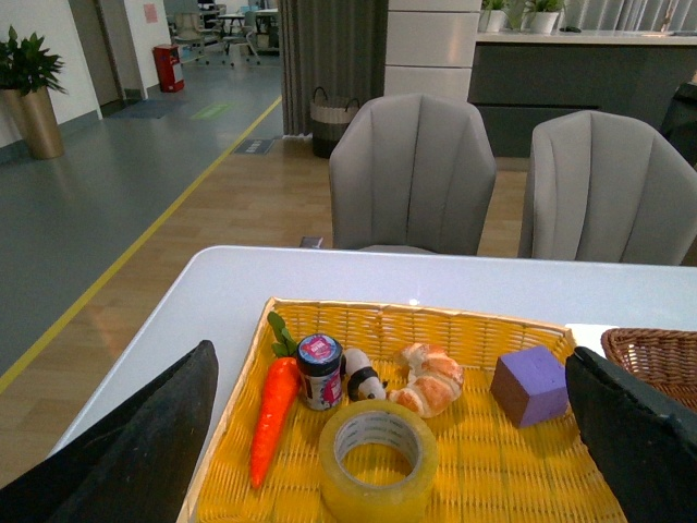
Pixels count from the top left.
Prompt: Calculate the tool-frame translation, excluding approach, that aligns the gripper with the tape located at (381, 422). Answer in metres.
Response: right by 0.026, down by 0.285

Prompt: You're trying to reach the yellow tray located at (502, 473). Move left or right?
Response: right

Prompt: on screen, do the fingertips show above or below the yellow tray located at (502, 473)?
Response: above

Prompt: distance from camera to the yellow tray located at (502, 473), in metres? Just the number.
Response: 0.436

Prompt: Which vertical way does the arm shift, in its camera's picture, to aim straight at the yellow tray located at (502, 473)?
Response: down

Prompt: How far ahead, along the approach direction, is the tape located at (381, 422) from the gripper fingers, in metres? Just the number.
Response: 0.224

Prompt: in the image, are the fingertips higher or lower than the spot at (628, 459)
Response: higher

